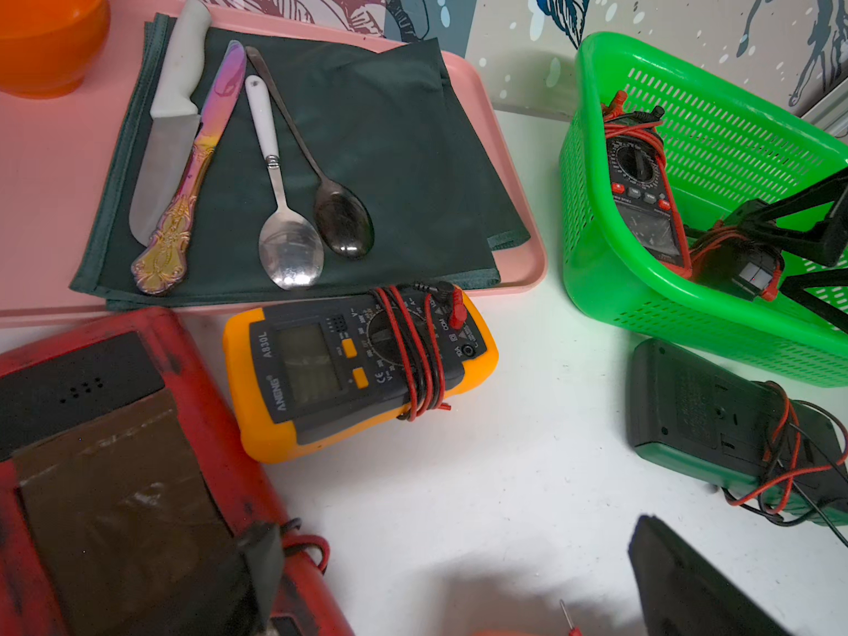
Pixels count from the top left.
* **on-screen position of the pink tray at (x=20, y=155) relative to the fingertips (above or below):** Above.
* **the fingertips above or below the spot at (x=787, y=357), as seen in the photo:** Below.
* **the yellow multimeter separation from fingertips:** 0.109 m.
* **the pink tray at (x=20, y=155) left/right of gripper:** Left.
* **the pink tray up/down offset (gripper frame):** 0.073 m up.
